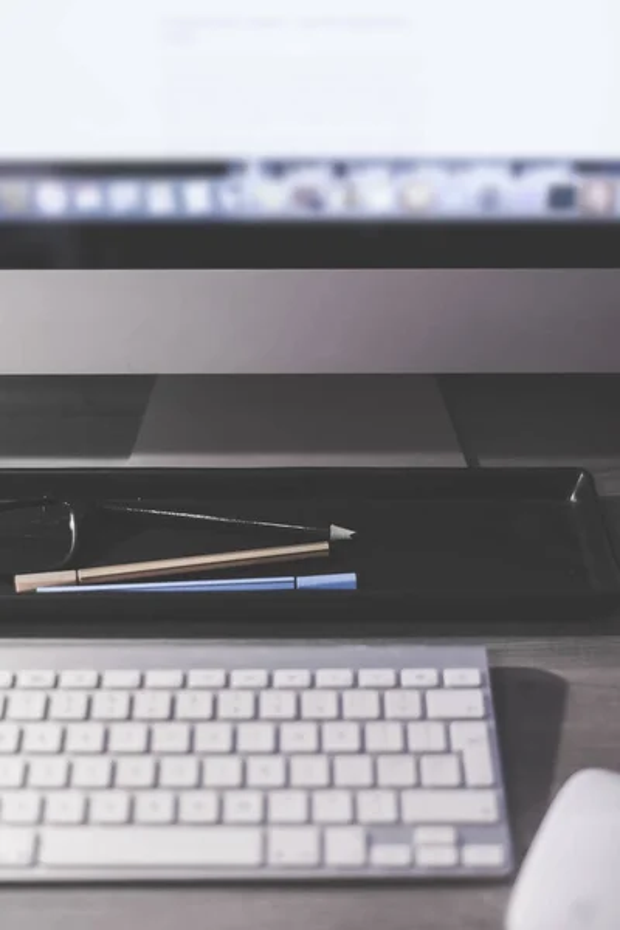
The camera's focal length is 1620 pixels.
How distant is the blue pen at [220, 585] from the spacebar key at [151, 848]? around 5.9 inches
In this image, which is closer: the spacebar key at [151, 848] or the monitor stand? the spacebar key
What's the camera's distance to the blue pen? around 31.3 inches
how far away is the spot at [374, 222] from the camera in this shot around 31.3 inches
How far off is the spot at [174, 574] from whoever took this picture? around 31.9 inches
